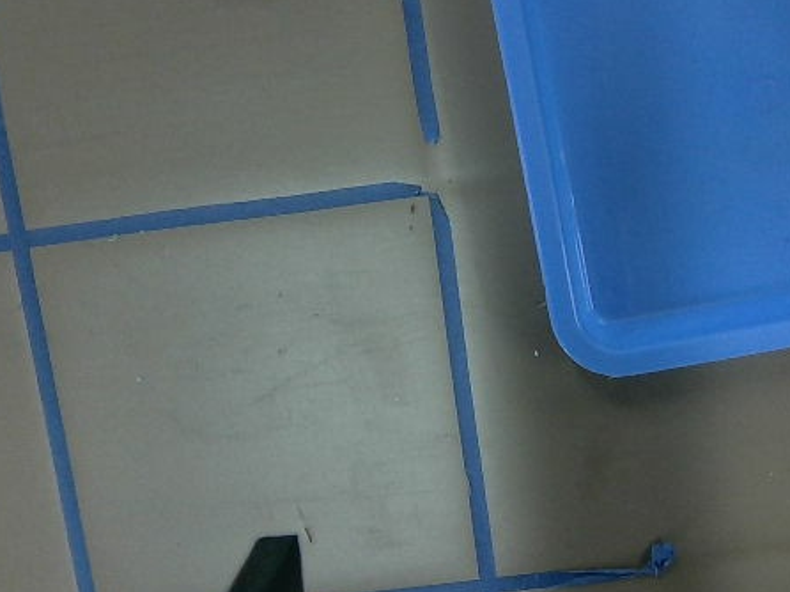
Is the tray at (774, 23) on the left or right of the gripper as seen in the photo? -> right
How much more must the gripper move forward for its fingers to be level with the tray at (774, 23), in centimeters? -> approximately 30.4 cm
